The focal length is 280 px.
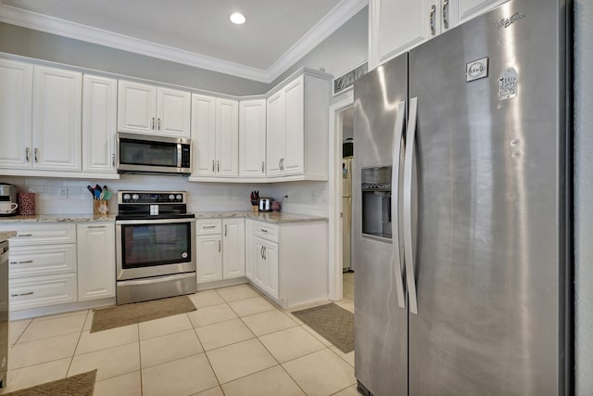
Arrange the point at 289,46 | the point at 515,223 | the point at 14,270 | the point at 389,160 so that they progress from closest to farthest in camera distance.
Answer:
the point at 515,223 < the point at 389,160 < the point at 14,270 < the point at 289,46

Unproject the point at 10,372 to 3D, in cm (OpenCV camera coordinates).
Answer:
(-185, 113, 183)

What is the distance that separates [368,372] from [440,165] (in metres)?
1.17

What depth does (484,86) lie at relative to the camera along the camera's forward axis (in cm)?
102

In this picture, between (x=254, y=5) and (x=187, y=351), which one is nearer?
(x=187, y=351)

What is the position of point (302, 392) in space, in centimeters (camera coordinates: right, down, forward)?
(4, 115, 168)

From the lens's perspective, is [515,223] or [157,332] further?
[157,332]

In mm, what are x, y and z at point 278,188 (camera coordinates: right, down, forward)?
(-267, -137, 4199)

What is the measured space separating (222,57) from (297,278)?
3.12 metres

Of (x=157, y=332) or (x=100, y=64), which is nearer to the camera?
(x=157, y=332)

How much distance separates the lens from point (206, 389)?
5.61 feet

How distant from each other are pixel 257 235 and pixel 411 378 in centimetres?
229

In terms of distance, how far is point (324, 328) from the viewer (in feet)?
8.16

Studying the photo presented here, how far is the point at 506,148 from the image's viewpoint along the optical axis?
0.97 meters

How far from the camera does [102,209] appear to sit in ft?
10.8

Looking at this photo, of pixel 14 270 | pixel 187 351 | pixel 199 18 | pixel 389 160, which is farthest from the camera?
pixel 199 18

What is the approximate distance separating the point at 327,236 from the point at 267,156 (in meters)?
1.31

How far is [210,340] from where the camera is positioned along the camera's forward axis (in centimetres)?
227

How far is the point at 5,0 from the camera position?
9.23 ft

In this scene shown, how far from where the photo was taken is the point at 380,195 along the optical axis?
162 cm

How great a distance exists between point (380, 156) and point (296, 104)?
6.21 feet

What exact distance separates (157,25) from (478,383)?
4039 millimetres

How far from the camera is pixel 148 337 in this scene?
232cm
